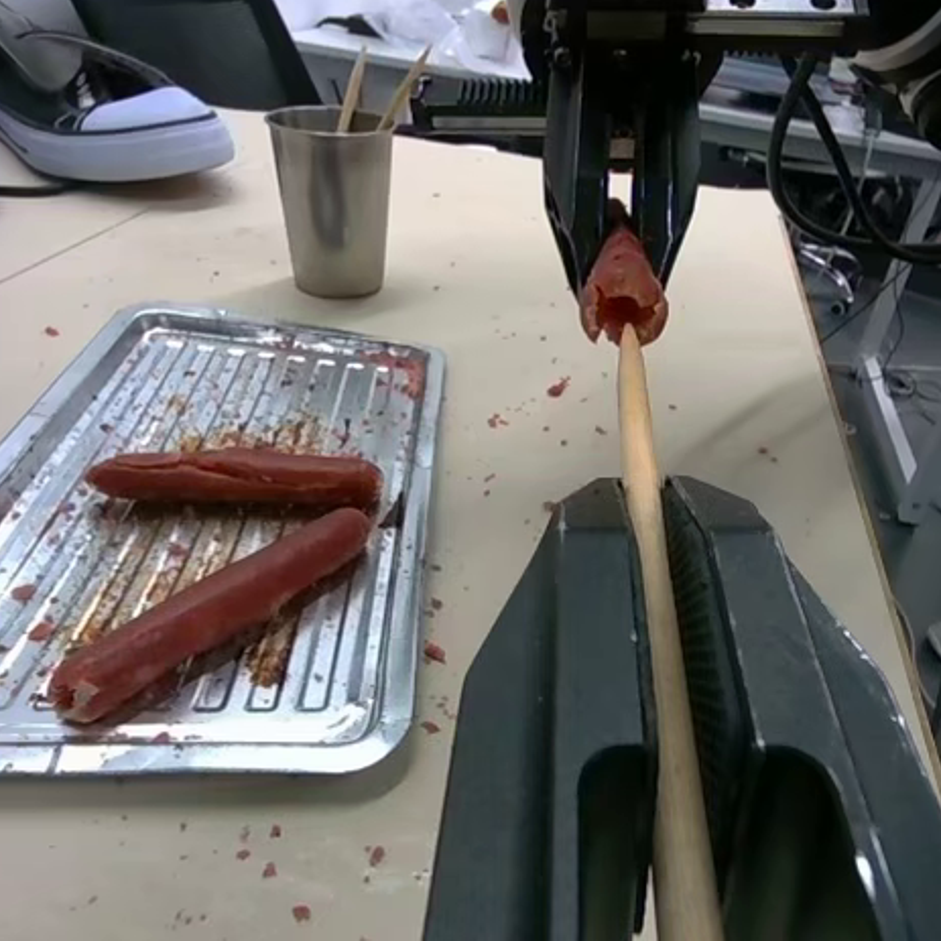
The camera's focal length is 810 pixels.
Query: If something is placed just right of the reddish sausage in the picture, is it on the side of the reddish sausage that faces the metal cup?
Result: No
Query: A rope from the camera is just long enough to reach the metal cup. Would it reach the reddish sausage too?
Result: Yes
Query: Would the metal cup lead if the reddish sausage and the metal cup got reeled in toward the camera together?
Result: No
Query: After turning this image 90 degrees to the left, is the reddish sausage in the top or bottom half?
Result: Top
